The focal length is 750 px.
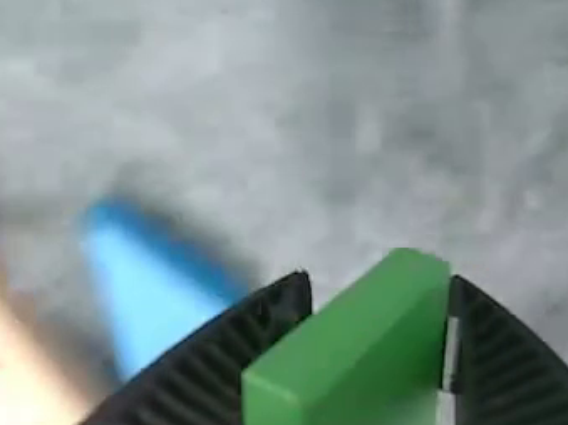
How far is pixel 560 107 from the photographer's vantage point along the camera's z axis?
122mm

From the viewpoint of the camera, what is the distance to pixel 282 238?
0.142 metres

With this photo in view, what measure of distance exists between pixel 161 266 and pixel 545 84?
0.245 feet

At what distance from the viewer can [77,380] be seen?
15.9 cm

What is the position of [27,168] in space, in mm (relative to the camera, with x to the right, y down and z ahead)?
(-46, -8, 142)

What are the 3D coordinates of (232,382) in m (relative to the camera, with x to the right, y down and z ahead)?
(-0.007, 0.023, 0.103)

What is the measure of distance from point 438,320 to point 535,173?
0.034m

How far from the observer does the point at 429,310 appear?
11.2 centimetres

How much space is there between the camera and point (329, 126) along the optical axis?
130 mm

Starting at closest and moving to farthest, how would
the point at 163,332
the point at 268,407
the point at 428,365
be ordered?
the point at 268,407
the point at 428,365
the point at 163,332

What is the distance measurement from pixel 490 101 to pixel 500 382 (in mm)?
48

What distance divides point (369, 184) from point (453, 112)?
0.020 meters

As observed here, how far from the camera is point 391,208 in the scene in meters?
0.136

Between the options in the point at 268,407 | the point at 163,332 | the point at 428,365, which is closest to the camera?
the point at 268,407

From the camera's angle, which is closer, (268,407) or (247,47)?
(268,407)

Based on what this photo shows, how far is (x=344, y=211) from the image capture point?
0.451ft

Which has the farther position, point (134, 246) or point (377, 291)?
point (134, 246)

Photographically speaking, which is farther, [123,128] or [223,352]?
[123,128]

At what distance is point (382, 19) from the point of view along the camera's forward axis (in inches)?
4.71

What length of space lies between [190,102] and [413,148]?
1.54 inches

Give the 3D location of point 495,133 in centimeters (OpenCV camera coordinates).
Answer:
(3.6, -1.4, 12.6)

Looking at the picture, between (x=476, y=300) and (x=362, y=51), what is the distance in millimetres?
44

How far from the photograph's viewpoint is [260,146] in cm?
13.4
